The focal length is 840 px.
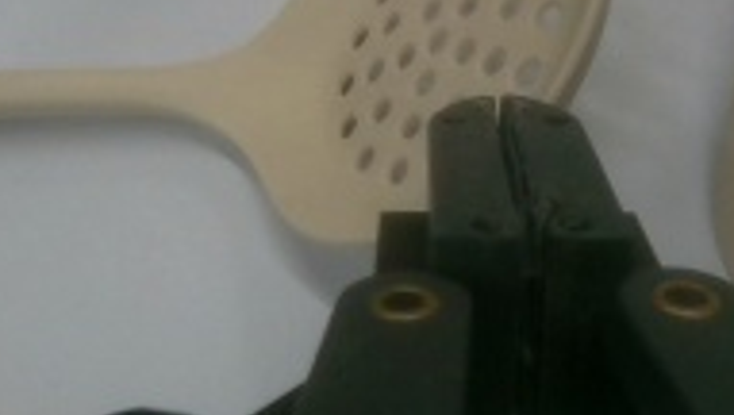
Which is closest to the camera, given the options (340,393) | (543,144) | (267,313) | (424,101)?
(340,393)

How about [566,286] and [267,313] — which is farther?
[267,313]

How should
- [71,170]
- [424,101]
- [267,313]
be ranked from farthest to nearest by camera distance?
[71,170], [267,313], [424,101]

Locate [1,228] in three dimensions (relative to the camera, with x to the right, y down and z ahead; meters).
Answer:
(-0.100, 0.005, 0.238)

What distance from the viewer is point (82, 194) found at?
235mm

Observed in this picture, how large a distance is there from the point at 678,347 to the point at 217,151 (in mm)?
175

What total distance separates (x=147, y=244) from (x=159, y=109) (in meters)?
0.037

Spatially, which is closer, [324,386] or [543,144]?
[324,386]

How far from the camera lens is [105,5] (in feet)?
0.849

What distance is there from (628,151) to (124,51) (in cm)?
14.9

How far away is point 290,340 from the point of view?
0.662ft

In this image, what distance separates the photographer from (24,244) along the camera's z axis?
234 millimetres

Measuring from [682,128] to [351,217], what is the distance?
82 millimetres

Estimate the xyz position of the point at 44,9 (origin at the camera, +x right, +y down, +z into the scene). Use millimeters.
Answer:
(-102, -63, 265)

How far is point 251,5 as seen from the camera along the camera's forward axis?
0.244m

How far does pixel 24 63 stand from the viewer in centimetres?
25.9

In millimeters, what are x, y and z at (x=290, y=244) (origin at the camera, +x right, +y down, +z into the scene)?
(-19, 8, 211)

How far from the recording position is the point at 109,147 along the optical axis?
23.8 centimetres

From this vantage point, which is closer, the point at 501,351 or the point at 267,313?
the point at 501,351

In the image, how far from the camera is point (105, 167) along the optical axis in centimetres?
23.6

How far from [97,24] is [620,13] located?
0.156m

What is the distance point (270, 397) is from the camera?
0.198 metres
